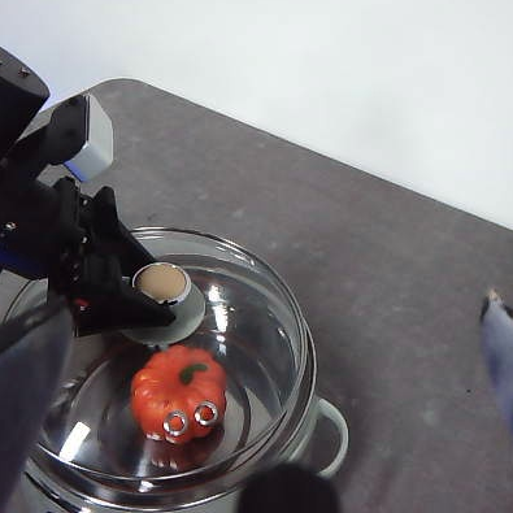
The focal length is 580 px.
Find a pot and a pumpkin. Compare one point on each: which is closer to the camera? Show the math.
Pot: pixel (177, 479), depth ≈ 40.0 cm
Pumpkin: pixel (179, 401), depth ≈ 48.5 cm
Comparison: 40.0 < 48.5
Answer: pot
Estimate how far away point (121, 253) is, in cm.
44.5
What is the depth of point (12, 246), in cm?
36.1
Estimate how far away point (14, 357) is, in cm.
10.2
